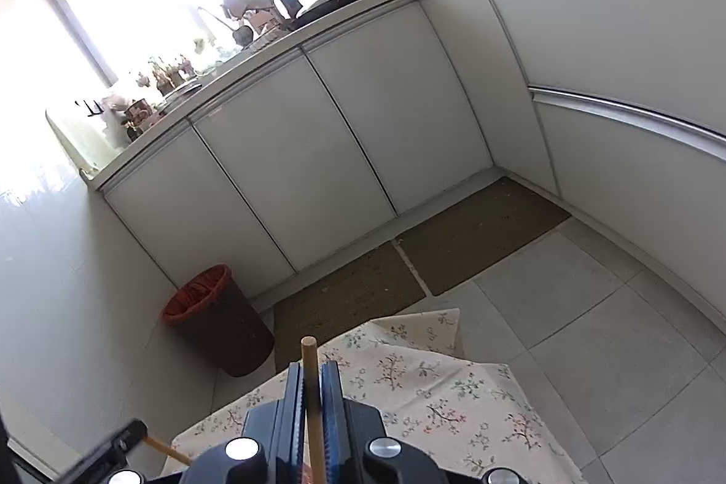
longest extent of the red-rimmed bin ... 15 in
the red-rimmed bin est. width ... 9 in
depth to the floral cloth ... 16 in
